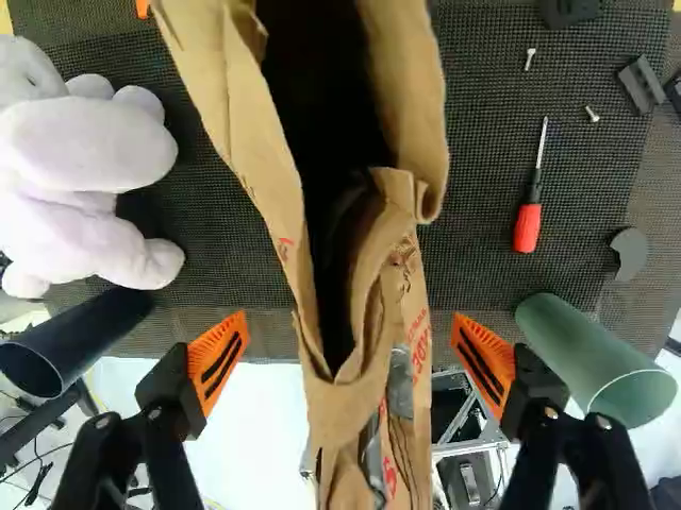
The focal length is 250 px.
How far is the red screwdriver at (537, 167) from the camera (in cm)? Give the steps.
True size ≈ 16.6 cm
Opposite edges: (523, 252), (546, 117)
Apparent size = sqrt((546 - 523)^2 + (252 - 117)^2) = 137 px
Distance from the camera = focal length * true size / apparent size = 250 * 16.6 / 137 = 30.3 cm
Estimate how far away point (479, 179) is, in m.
0.33
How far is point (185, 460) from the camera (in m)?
0.09
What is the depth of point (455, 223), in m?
0.35
